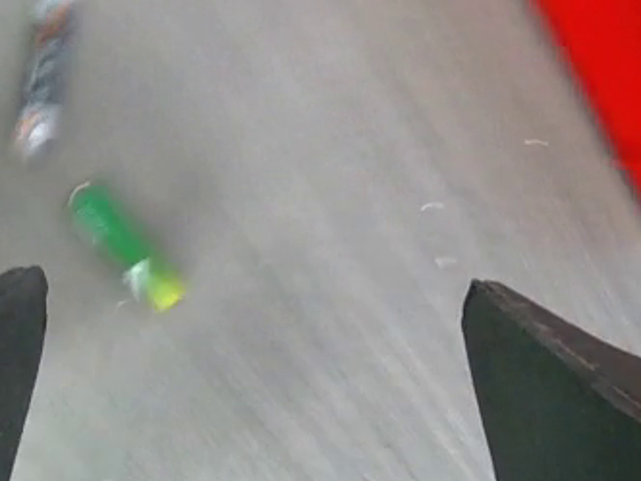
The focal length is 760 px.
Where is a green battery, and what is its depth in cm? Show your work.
Position in the image: (101, 221)
Endpoints: (74, 189), (172, 304)
Span in the image = √((172 - 74)² + (304 - 189)²) = 151 px
Actual span ≈ 4.4 cm
Distance = focal length × actual span / span in the image = 760 × 4.4 / 151 = 22.1 cm
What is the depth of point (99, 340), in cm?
21.6
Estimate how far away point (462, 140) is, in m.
0.27
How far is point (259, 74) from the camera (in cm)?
23.7
